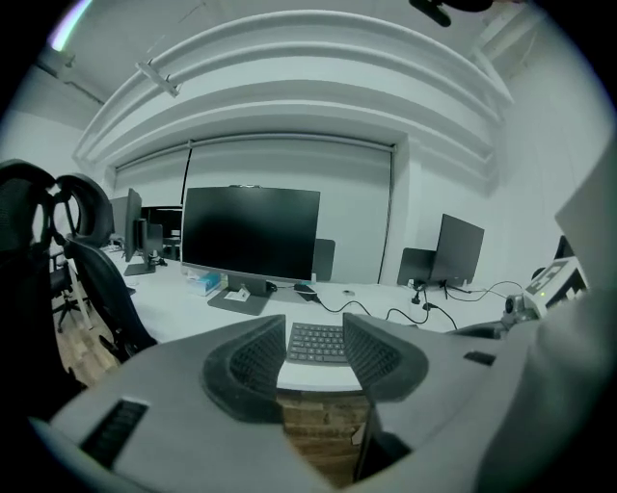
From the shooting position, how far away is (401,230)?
0.873 metres

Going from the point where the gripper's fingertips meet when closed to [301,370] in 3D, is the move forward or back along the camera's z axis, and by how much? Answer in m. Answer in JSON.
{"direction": "forward", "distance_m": 0.157}

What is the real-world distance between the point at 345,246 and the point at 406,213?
1.557 feet

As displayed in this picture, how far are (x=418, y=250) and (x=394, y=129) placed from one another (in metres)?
0.824

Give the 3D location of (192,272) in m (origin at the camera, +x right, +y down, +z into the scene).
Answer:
(-0.501, 0.122, 0.504)

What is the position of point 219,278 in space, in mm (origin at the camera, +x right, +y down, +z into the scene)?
(-432, 163, 604)

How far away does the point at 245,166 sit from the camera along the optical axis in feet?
3.295

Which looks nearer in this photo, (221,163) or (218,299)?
(218,299)

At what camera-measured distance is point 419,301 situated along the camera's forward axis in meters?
0.547

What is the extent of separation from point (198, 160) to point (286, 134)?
83.4 cm

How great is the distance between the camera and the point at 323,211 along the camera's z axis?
1036 millimetres

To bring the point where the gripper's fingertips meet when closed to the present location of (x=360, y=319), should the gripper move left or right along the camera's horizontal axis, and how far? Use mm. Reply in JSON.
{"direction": "right", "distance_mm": 27}

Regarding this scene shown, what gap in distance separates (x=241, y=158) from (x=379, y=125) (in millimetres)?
1040

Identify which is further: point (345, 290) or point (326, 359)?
point (345, 290)

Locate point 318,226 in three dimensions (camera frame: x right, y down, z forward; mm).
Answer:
(48, -126, 1051)

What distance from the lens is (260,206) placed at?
47.5 centimetres

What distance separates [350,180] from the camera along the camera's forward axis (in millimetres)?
1003

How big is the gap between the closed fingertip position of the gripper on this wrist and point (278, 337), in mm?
40

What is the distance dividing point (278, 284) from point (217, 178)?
100.7 centimetres

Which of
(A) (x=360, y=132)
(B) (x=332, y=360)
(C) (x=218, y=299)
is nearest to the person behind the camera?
(B) (x=332, y=360)

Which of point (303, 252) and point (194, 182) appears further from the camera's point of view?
point (194, 182)

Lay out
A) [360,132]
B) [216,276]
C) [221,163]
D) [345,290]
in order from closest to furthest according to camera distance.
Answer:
[216,276] < [345,290] < [360,132] < [221,163]

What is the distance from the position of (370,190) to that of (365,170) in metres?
0.152

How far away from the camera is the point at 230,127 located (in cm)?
86.1

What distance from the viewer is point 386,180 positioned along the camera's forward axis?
0.995 m

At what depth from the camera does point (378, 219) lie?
1032mm

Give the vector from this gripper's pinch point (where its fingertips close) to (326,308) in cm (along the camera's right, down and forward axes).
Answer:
(4.7, 19.5, 41.8)
